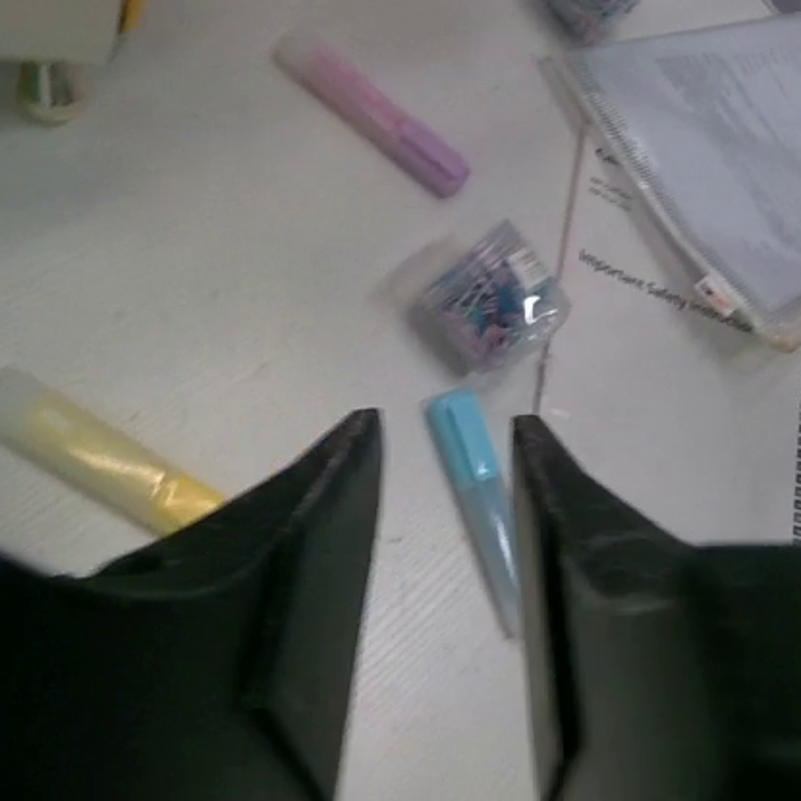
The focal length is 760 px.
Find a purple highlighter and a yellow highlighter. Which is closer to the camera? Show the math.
Purple highlighter: pixel (406, 139), depth ~ 39.7 cm
Yellow highlighter: pixel (16, 410), depth ~ 27.9 cm
Comparison: 27.9 < 39.7
Closer to the camera: yellow highlighter
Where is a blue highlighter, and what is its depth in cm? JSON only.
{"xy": [454, 414], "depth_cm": 35.6}
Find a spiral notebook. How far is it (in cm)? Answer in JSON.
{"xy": [745, 139], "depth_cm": 53.8}
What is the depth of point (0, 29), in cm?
21.9
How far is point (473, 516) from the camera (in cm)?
35.3
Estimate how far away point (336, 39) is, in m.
0.415
